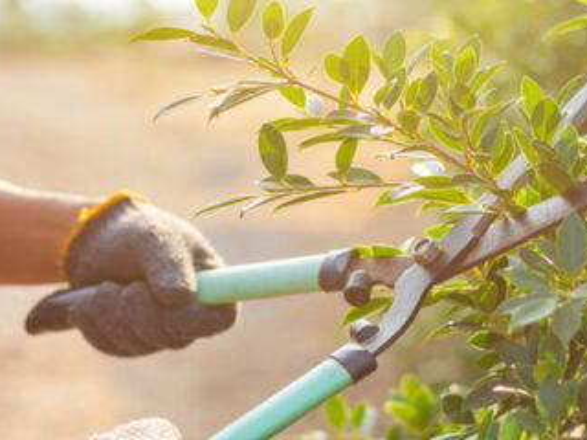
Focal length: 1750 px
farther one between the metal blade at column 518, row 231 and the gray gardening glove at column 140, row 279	the gray gardening glove
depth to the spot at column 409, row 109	39.4 inches
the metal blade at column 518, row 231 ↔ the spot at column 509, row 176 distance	2.1 inches
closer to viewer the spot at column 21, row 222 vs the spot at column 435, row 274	the spot at column 435, row 274
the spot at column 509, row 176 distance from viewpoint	40.6 inches
